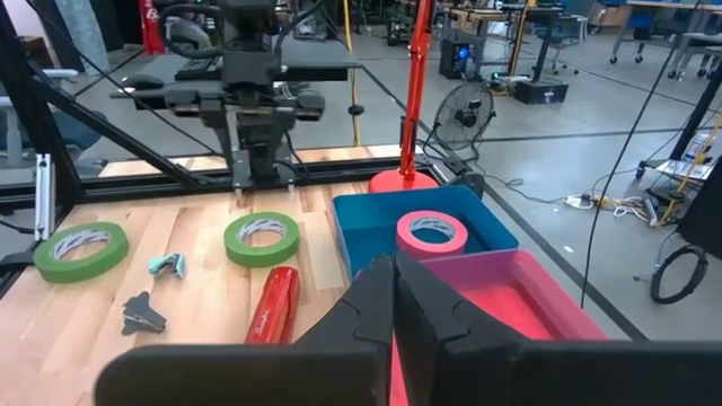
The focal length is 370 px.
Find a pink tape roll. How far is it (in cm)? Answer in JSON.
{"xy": [424, 219], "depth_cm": 65.0}
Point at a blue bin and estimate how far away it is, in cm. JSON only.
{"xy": [369, 213], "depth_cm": 65.3}
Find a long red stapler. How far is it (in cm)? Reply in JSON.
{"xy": [274, 317], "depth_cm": 41.8}
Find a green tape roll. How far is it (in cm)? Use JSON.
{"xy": [61, 271], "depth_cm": 51.7}
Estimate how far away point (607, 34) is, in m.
6.418
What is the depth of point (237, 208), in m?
0.702
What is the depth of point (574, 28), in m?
4.703
